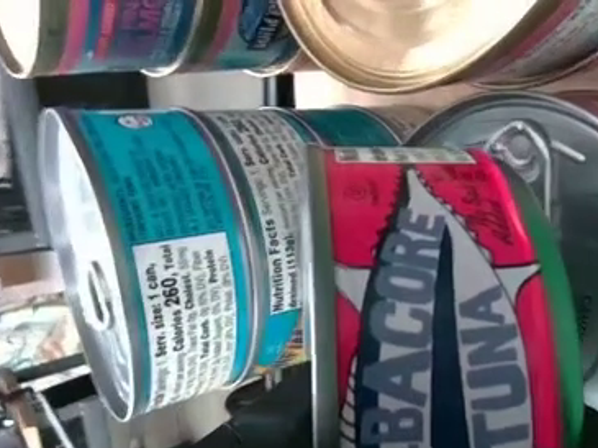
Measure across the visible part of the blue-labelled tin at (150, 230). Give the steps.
True size ~ 7.4 cm
Opposite edges: (118, 112), (195, 395)
Apparent size = sqrt((195 - 118)**2 + (395 - 112)**2) = 293 px
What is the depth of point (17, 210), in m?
2.612
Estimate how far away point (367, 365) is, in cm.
6.9
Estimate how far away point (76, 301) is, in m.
0.163
